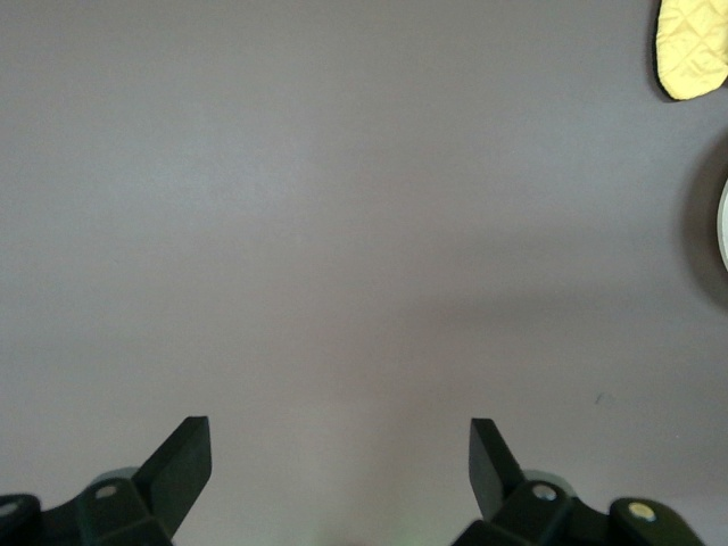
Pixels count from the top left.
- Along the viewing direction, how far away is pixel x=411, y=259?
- approximately 61.0 cm
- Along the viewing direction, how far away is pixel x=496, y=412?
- approximately 64.9 cm
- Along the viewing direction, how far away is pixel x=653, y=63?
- approximately 57.0 cm
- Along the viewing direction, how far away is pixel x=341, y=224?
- approximately 60.0 cm
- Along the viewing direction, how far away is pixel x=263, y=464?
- approximately 66.1 cm
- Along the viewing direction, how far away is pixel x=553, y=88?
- approximately 57.5 cm
